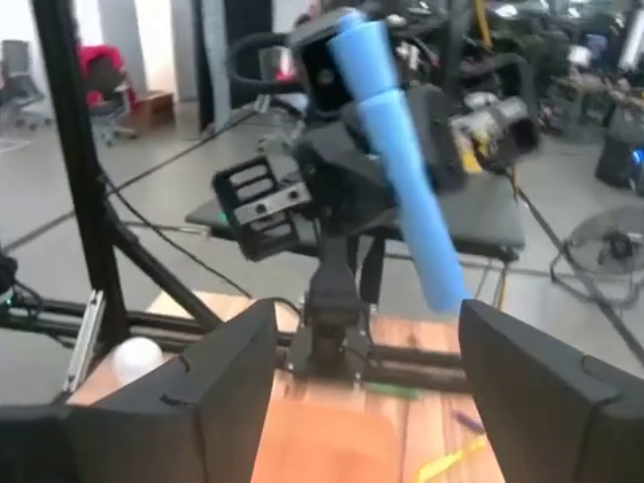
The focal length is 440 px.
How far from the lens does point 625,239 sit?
241.3 cm

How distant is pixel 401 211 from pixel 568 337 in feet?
8.001

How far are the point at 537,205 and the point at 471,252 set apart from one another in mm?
3454

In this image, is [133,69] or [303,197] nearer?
[303,197]

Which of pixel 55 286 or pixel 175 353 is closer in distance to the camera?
pixel 175 353

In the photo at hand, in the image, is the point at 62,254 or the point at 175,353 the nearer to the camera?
the point at 175,353

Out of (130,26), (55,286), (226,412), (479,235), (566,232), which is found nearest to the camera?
(226,412)

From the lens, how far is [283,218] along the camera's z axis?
0.256 meters

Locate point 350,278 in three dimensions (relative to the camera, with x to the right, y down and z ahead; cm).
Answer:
(4.3, 5.5, 64.0)

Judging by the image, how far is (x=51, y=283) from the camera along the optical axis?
7.824ft

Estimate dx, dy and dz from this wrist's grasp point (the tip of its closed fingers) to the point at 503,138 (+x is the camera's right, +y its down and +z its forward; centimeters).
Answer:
(10.1, -8.3, 15.8)

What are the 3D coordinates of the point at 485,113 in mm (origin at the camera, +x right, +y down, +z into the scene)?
(99, -78, 261)

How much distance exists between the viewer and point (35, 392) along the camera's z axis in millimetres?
1895

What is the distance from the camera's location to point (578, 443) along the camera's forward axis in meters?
0.063

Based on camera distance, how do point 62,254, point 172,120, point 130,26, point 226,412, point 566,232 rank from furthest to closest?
point 172,120 → point 130,26 → point 566,232 → point 62,254 → point 226,412

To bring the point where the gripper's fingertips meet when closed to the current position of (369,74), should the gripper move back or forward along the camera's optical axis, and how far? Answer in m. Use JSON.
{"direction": "forward", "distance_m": 0.052}

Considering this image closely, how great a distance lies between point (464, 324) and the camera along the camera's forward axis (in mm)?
101

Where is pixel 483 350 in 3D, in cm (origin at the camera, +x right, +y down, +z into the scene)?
(3.4, 2.3, 9.1)

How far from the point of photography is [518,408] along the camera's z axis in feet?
0.257

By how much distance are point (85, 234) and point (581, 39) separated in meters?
6.283

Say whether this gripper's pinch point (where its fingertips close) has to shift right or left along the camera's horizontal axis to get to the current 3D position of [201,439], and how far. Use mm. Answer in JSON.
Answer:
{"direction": "left", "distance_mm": 29}

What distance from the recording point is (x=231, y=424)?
0.232ft

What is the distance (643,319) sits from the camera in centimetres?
237.1

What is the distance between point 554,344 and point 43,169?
188.40 inches

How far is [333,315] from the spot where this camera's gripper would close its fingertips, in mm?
549

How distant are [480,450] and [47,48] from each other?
766mm

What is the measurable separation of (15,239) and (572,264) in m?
3.594
